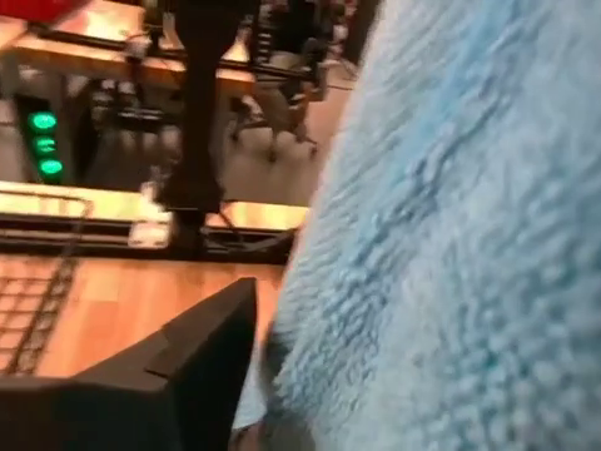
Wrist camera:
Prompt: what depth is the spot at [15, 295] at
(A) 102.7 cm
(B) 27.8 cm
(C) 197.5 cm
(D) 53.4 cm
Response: D

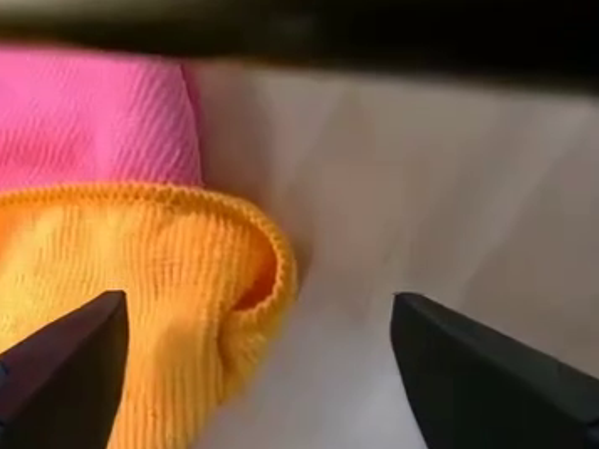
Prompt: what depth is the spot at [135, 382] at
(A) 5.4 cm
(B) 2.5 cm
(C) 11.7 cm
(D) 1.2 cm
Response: C

